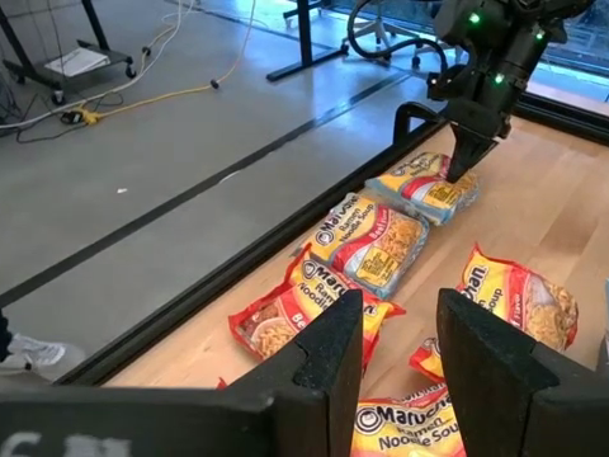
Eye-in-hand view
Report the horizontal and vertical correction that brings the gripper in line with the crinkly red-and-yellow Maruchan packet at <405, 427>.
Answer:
2.3 centimeters to the right, then 18.5 centimeters down
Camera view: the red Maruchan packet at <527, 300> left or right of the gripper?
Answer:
Right
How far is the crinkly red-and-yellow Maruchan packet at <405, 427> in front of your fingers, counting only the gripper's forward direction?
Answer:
14.0 centimeters
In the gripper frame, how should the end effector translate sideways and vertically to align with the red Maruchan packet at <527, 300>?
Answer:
14.1 centimeters to the right, then 13.0 centimeters down
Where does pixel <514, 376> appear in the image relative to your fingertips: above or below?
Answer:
Below
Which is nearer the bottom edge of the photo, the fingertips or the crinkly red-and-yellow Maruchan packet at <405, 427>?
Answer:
The crinkly red-and-yellow Maruchan packet at <405, 427>
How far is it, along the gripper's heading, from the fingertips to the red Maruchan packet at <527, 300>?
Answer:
23.3 centimeters
